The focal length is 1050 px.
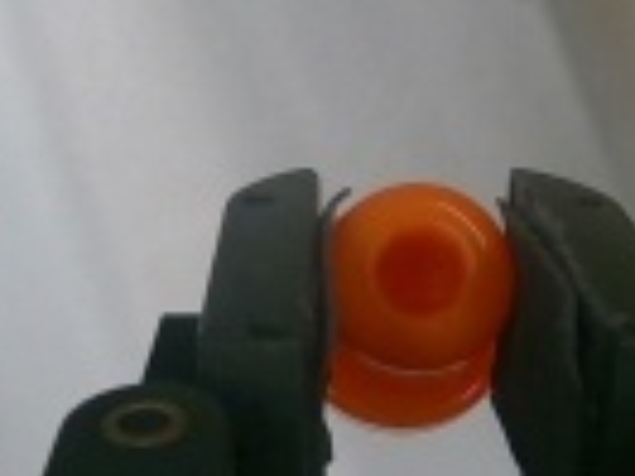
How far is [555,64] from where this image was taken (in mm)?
313

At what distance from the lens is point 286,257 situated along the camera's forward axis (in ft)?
0.303

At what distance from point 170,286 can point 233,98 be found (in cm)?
5.9

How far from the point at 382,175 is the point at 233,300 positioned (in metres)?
0.229

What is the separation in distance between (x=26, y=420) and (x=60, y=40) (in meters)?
0.113

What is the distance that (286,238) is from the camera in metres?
0.097

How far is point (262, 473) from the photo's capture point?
0.262 feet

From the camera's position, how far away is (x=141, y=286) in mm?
309

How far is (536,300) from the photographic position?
94 mm

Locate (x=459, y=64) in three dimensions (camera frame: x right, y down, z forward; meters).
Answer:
(0.043, -0.052, 0.314)

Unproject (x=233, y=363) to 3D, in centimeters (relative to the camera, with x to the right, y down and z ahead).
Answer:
(-0.6, 0.9, 7.9)

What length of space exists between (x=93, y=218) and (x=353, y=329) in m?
0.222

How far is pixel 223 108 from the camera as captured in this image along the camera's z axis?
313mm

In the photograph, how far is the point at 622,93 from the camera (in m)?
0.313

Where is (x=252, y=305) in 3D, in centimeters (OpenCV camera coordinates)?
(-0.5, 0.5, 8.4)

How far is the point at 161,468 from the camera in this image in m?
0.069
